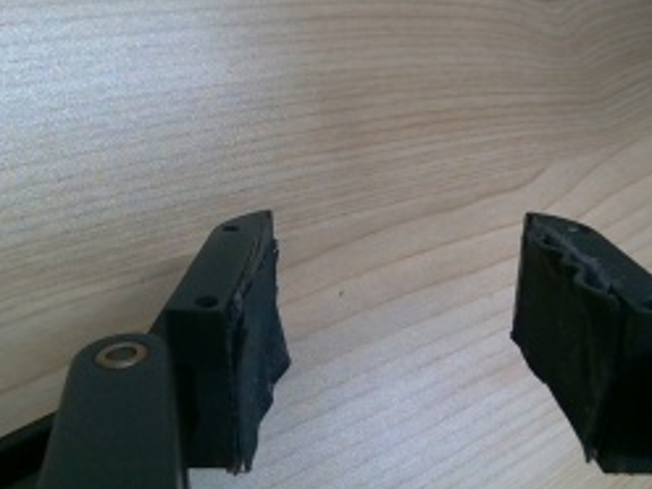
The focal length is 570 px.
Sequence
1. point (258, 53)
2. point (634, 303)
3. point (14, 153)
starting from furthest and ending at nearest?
point (258, 53) → point (14, 153) → point (634, 303)

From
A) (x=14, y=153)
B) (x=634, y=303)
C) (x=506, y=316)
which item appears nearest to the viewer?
(x=634, y=303)

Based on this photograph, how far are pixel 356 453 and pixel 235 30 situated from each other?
0.103m

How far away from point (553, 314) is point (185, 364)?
5.6 centimetres

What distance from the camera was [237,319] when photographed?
0.079 metres

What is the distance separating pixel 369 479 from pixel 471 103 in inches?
4.02

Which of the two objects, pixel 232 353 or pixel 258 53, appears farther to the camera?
pixel 258 53

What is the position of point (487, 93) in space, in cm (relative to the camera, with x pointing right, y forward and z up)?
(4.5, 15.6, 4.2)

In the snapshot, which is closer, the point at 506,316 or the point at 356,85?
the point at 356,85

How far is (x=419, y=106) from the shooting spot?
0.147 metres

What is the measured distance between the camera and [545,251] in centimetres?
9.0

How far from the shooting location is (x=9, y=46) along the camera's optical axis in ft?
0.346

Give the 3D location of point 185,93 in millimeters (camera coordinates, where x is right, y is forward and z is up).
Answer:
(-29, 120, 31)

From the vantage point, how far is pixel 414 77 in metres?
0.145

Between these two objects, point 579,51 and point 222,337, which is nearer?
point 222,337

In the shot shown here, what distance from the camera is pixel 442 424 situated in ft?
0.499

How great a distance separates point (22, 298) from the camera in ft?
0.352

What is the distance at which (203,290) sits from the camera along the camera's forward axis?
79mm

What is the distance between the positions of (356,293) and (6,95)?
0.274 ft

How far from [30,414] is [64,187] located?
0.043 m

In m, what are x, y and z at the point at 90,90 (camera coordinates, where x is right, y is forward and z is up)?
(-0.045, 0.112, 0.030)

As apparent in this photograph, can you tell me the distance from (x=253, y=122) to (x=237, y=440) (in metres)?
0.072

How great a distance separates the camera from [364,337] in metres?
0.141
